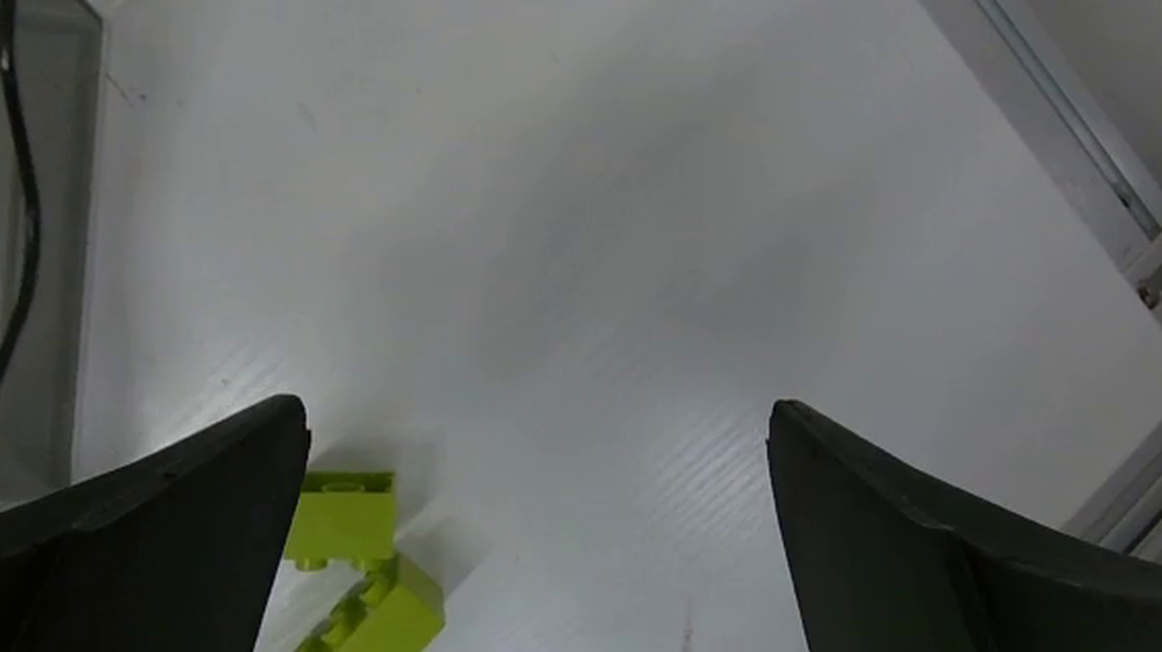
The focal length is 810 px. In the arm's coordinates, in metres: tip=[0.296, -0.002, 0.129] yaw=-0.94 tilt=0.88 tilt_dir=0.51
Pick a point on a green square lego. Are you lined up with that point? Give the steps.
Green square lego: at (385, 622)
Spot straight below the gripper: (499, 374)
Error right in the picture ≈ -0.035 m
Error up in the picture ≈ -0.068 m
Picture right, in the arm's axes = (cos(yaw), sin(yaw)) = (cos(-0.94), sin(-0.94)) = (0.590, -0.808)
Picture up, in the arm's axes = (-sin(yaw), cos(yaw)) = (0.808, 0.590)
Move = error right × picture right + error up × picture up = -0.035 × (0.590, -0.808) + (-0.068) × (0.808, 0.590) = (-0.076, -0.012) m
Goal = tip + move = (0.296, -0.002) + (-0.076, -0.012) = (0.220, -0.014) m
Distance to move = √((-0.076)² + (-0.012)²) = 0.077 m
Lined up (within 0.02 m)? 0.077 ≥ 0.02, so no
